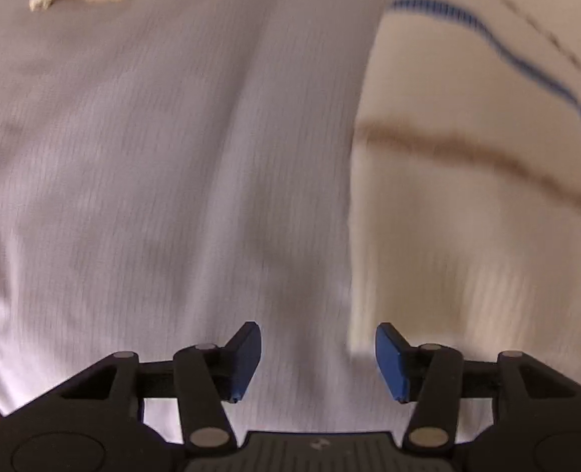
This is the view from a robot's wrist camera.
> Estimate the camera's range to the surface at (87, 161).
19.1cm
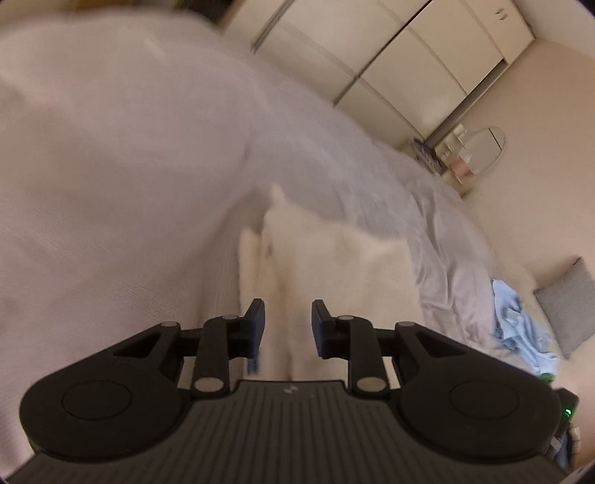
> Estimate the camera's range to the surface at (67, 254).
14.8cm
